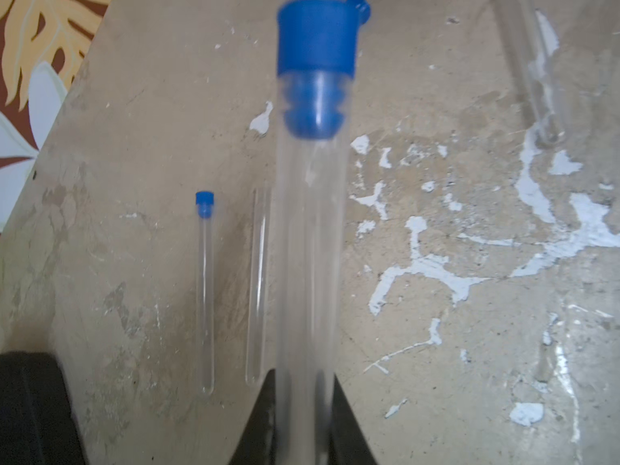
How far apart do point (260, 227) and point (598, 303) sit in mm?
223

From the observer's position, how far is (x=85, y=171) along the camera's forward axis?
32.2 centimetres

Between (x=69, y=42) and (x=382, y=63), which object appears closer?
(x=382, y=63)

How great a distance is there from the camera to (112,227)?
0.290 meters

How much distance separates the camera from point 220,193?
253mm

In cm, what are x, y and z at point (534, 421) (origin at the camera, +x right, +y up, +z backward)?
(12.7, -10.0, -15.8)

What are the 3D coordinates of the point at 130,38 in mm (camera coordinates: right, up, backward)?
(-232, 235, -343)

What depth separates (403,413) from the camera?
0.582ft

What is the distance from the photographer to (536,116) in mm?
185

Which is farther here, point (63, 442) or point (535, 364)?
point (63, 442)

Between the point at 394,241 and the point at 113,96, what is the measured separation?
0.374 metres

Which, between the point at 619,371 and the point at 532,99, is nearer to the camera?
the point at 619,371

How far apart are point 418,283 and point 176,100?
29.8cm

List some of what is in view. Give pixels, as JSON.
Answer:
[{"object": "clear held tube", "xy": [313, 245]}, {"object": "blue stopper", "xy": [316, 57]}]

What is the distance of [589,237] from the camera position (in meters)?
0.166

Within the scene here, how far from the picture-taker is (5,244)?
349 mm

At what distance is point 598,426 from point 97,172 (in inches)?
18.48

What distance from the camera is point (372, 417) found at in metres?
0.182
